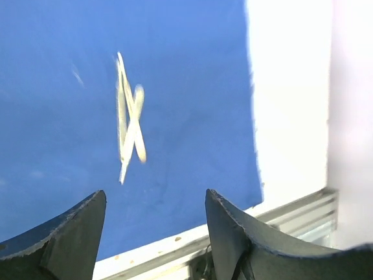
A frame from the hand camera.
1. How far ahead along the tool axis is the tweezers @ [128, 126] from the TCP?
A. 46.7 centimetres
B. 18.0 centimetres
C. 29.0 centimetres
B
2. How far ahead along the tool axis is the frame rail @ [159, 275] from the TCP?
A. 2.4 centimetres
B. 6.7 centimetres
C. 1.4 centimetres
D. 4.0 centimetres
D
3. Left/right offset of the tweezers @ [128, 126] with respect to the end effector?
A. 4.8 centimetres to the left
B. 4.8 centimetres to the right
A
